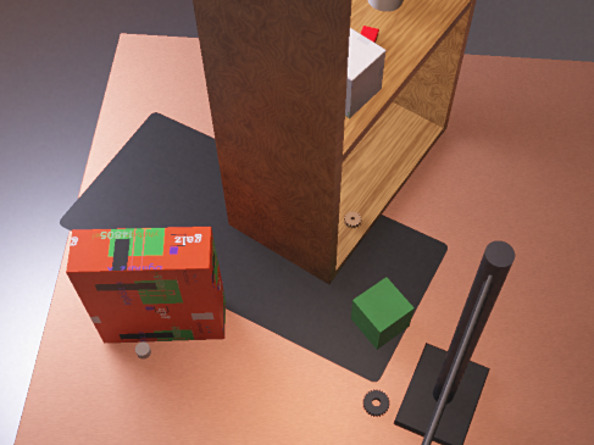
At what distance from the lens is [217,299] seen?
1065mm

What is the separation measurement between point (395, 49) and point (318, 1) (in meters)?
0.310

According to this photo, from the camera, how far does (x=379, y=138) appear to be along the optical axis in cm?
131.7

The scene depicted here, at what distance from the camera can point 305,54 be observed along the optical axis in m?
0.815

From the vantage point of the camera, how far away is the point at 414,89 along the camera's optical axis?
130.0cm

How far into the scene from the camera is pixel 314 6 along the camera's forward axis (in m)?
0.752

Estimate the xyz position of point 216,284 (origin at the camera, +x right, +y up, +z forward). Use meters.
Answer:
(-0.103, -0.080, 1.054)

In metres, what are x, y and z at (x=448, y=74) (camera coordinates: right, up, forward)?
(0.233, 0.227, 1.225)

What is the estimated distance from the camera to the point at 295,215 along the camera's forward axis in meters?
1.093

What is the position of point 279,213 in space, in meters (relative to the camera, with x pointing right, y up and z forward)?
(-0.023, 0.012, 1.119)

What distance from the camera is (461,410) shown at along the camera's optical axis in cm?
107.7

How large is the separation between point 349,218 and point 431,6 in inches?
13.35

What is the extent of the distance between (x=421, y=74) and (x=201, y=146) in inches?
14.75

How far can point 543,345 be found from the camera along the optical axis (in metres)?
1.139

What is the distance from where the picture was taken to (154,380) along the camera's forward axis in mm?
1124
